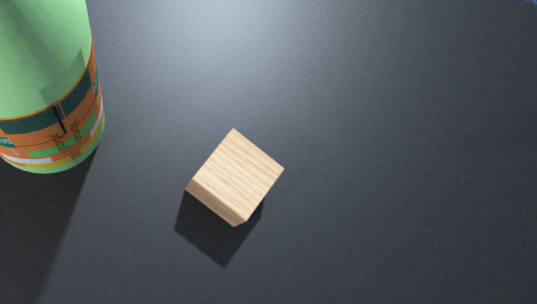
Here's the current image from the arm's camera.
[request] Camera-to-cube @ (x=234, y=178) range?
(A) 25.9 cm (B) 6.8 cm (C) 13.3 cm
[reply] (A) 25.9 cm
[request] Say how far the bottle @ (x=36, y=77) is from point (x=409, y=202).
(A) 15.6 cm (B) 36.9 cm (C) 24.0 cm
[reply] (C) 24.0 cm
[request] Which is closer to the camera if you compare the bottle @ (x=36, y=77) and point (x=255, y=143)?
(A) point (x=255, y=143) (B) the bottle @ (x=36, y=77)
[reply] (B) the bottle @ (x=36, y=77)
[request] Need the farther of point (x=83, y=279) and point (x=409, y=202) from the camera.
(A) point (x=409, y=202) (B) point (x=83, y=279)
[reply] (A) point (x=409, y=202)
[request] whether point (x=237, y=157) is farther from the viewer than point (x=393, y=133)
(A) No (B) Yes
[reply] (A) No
